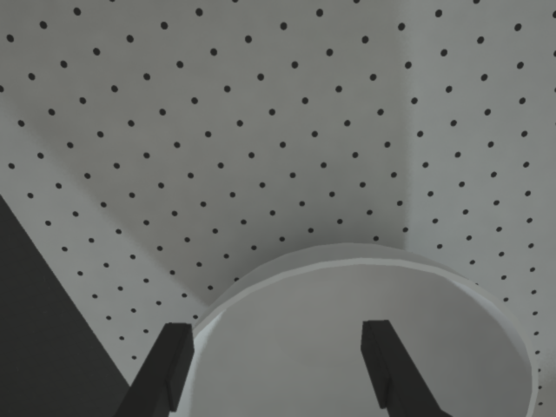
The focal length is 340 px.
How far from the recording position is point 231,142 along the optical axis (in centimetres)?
19.4

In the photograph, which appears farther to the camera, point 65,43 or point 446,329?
point 446,329

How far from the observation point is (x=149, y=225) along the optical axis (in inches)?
8.35

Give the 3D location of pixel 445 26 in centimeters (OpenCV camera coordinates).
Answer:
(8.6, -9.4, 17.4)

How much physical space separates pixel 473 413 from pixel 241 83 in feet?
0.779

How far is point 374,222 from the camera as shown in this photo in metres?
0.214

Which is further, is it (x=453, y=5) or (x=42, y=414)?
(x=42, y=414)

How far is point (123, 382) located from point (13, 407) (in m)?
0.401

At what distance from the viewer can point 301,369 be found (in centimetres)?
25.1

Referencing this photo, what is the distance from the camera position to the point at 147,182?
20.2cm

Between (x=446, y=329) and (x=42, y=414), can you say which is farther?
(x=42, y=414)

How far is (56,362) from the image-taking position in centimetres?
108.1

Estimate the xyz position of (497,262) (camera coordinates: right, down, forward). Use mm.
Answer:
(147, 36, 227)

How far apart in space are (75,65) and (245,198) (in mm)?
114

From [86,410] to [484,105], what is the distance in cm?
144.9

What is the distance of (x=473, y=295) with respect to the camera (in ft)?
0.558

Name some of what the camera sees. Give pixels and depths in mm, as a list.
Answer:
- bowl [319, 339]: 243 mm

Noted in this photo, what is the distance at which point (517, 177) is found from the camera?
8.07 inches
